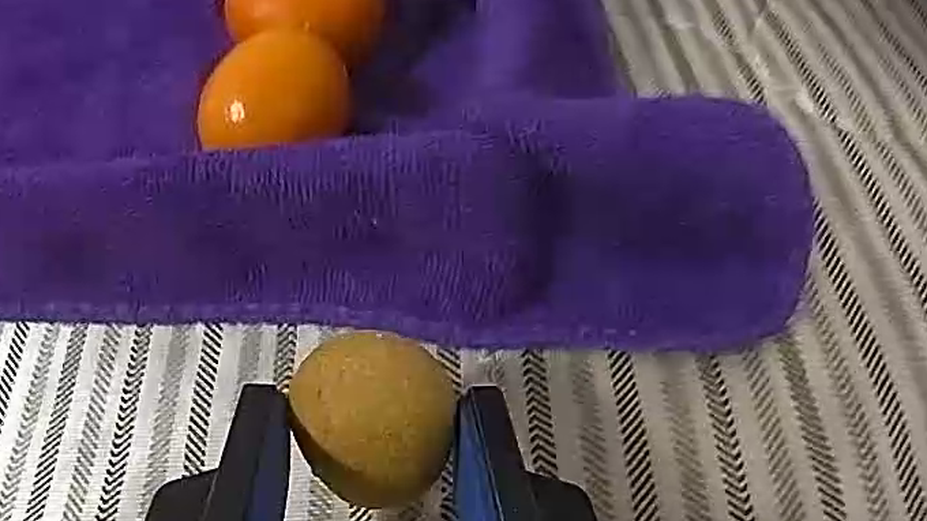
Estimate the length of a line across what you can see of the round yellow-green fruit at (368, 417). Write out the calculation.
True size ≈ 2.5 cm
Edges: (356, 505), (380, 333)
Size in pixels = √((380 − 356)² + (505 − 333)²) = 174 px
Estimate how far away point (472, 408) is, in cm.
11.1
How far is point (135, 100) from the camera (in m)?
0.22
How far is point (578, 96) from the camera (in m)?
0.15
